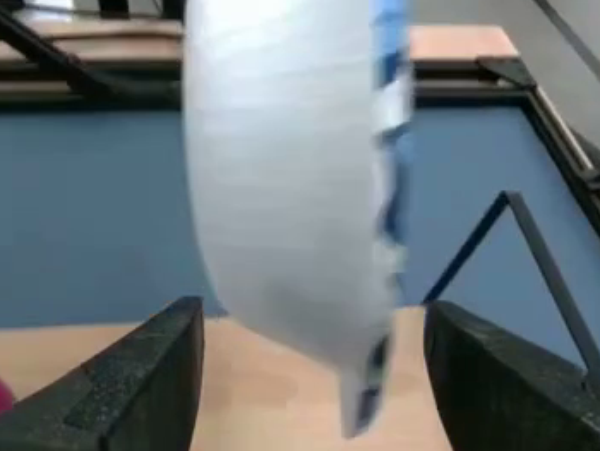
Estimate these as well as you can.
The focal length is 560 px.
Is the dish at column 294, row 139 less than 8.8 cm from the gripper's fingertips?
yes

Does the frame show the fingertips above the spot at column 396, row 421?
yes

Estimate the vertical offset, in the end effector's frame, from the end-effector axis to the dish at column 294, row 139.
3.4 cm up

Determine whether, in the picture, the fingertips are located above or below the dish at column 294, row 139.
below

